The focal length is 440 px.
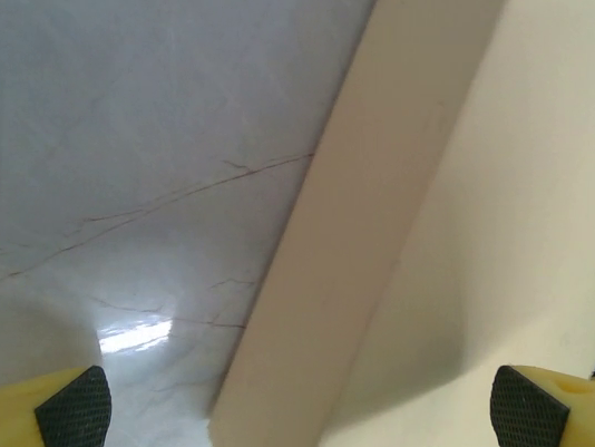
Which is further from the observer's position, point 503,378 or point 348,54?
point 348,54

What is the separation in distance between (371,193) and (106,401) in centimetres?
7.1

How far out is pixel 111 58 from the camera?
0.273ft

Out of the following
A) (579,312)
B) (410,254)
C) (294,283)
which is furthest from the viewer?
(579,312)

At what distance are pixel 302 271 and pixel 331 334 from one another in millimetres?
18

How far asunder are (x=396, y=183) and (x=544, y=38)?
41mm

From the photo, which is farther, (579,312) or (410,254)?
(579,312)

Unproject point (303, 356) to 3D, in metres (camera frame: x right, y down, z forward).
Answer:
(0.001, 0.028, 0.091)

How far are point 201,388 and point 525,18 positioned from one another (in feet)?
0.366

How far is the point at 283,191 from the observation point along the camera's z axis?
0.361ft

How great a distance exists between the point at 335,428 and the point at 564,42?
0.090 meters

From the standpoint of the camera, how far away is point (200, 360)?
112mm

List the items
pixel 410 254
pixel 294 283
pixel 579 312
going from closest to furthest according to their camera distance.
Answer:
pixel 410 254 < pixel 294 283 < pixel 579 312

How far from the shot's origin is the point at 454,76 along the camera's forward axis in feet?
0.269

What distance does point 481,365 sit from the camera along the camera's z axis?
0.104 m

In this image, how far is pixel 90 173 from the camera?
0.087 metres

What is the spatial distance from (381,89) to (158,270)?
0.064 metres

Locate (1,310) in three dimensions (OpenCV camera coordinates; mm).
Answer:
(-59, 17, 86)

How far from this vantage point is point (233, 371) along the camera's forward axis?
113 mm

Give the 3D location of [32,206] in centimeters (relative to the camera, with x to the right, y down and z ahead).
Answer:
(-5.1, -0.3, 8.4)

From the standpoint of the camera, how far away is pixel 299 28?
0.100 meters

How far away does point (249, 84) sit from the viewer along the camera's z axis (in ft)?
0.322
